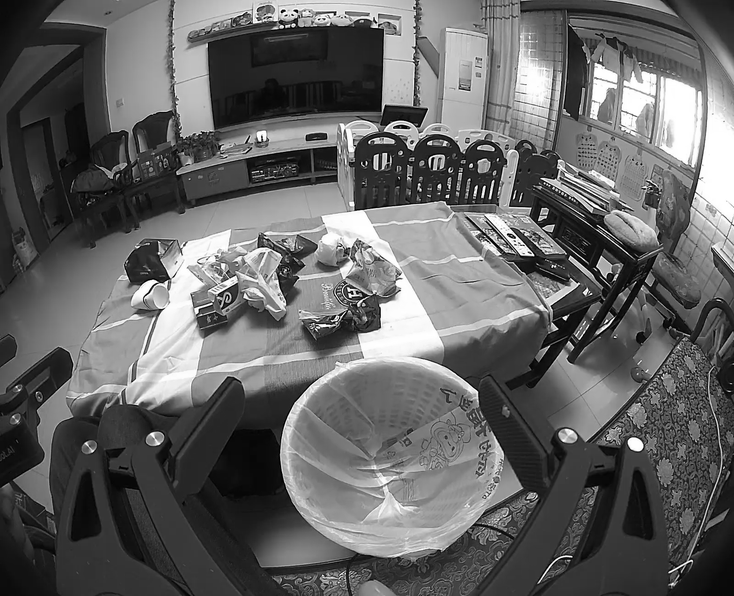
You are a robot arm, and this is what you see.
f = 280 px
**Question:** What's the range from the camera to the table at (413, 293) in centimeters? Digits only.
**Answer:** 54.8

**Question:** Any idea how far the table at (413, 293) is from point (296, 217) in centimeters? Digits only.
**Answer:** 161.0

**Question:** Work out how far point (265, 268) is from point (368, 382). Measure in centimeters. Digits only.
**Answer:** 26.5

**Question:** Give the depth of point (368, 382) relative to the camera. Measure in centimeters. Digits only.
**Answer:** 41.9

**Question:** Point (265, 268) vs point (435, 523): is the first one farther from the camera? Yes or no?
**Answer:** yes

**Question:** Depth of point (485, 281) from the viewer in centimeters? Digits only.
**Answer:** 56.5

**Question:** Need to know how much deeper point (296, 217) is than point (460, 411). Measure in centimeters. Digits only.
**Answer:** 155.9

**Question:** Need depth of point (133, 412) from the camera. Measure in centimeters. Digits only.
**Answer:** 28.7

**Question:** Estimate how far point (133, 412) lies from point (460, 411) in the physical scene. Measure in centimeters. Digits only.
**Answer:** 49.3

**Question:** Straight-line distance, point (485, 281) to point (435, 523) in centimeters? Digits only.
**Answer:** 47.3

